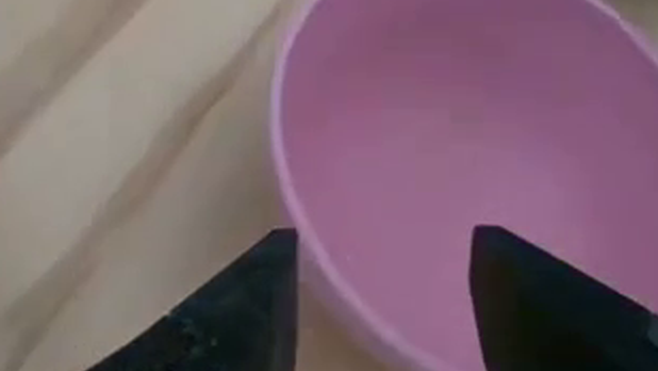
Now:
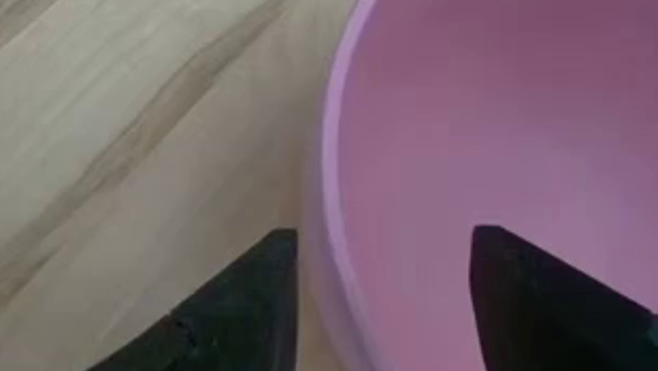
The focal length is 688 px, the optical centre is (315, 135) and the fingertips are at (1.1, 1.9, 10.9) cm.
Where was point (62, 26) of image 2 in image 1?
[76, 101]
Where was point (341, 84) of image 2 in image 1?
[278, 111]
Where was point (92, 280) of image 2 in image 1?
[122, 291]
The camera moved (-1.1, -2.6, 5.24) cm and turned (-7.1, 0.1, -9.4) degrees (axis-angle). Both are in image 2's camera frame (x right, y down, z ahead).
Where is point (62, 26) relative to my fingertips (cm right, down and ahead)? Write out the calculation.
In image 1: (76, 101)
Lens distortion: small
Corrected for the turn = (76, 101) rotated by (7.1, -0.1, 9.4) degrees = (86, -25)
Shift in y = -25 - 26 = -51 px
Pixels from centre = -25 - 135 = -160 px
Depth = (focal length × move down - pixels from centre × move ahead) / shift = (688 × (-2.6) - (-160) × 5.24) / (-51) = (-1788.8 - (-838.4)) / (-51) = -950.4 / (-51) = 18.6 cm
Right of the camera = (x - centre x) × depth / focal length = (62 - 315) × 18.6 / 688 = -6.8 cm
Down from the camera = (y - centre y) × depth / focal length = (26 - 135) × 18.6 / 688 = -2.9 cm
From the fingertips = (right, down, depth) - fingertips = (-6.8, -2.9, 18.6) - (1.1, 1.9, 10.9) = (-7.9, -4.8, 7.7) cm
Is that point where the fingertips would close? no
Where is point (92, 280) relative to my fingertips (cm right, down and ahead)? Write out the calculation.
In image 1: (122, 291)
Lens distortion: small
Corrected for the turn = (122, 291) rotated by (7.1, -0.1, 9.4) degrees = (108, 171)
Shift in y = 171 - 280 = -109 px
Pixels from centre = 171 - 135 = 36 px
Depth = (focal length × move down - pixels from centre × move ahead) / shift = (688 × (-2.6) - 36 × 5.24) / (-109) = (-1788.8 - 188.64) / (-109) = -1977.44 / (-109) = 18.1 cm
Right of the camera = (x - centre x) × depth / focal length = (92 - 315) × 18.1 / 688 = -5.9 cm
Down from the camera = (y - centre y) × depth / focal length = (280 - 135) × 18.1 / 688 = 3.8 cm
From the fingertips = (right, down, depth) - fingertips = (-5.9, 3.8, 18.1) - (1.1, 1.9, 10.9) = (-7.0, 1.9, 7.2) cm
Is that point where the fingertips would close? no
